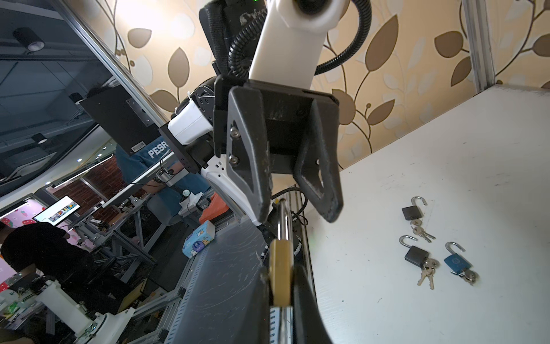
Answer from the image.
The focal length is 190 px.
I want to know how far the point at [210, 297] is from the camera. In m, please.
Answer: The point at [210, 297] sits about 0.61 m away.
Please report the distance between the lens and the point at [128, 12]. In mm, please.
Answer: The camera is 589 mm from the point at [128, 12].
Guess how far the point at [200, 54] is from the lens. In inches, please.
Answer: Looks like 25 in.
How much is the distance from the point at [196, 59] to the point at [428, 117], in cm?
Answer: Roughly 85 cm in a straight line.
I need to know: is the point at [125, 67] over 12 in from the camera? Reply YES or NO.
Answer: YES
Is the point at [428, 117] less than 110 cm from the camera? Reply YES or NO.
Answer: YES
